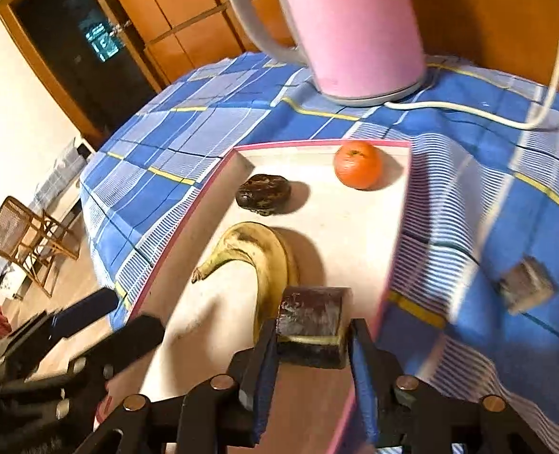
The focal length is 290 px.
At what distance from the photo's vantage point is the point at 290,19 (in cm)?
27.5

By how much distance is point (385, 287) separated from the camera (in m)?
0.151

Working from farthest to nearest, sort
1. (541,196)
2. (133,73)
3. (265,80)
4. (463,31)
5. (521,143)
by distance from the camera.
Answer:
1. (133,73)
2. (265,80)
3. (463,31)
4. (521,143)
5. (541,196)

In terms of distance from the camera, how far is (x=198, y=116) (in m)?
0.505

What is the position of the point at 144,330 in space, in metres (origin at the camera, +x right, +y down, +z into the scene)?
(-0.068, 0.049, 0.127)

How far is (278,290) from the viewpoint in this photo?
17.8 cm

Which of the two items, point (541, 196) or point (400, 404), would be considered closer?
point (400, 404)

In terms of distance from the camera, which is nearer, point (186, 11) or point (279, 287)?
point (279, 287)

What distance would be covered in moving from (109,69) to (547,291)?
13.937ft

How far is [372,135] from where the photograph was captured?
271 mm

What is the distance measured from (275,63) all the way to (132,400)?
610 mm

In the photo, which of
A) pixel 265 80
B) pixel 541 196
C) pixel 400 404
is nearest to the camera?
pixel 400 404

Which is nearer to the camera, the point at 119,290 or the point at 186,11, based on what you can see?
the point at 119,290

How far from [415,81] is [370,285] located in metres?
0.248

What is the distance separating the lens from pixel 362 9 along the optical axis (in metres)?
0.223

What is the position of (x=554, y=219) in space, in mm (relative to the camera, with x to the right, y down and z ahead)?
(207, -11, 149)

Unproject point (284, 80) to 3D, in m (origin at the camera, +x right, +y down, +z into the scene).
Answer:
(0.002, -0.235, 0.430)

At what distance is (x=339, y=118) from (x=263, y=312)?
24.0 centimetres

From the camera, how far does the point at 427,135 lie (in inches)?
9.17

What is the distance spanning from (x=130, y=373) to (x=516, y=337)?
0.959ft

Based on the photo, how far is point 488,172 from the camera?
0.639ft

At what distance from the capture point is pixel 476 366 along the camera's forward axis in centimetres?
11.0

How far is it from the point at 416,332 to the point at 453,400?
99 mm
